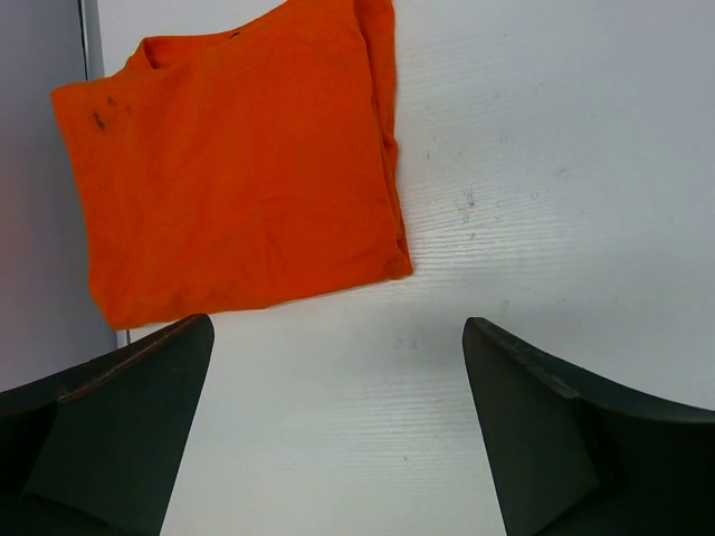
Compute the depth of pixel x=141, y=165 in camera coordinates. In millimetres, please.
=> 338
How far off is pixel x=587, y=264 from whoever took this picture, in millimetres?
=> 277
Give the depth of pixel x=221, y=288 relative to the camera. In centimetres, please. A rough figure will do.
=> 32
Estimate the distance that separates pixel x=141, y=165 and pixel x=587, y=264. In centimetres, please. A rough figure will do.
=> 33
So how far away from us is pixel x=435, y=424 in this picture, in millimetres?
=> 304
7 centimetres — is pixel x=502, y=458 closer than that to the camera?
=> No.
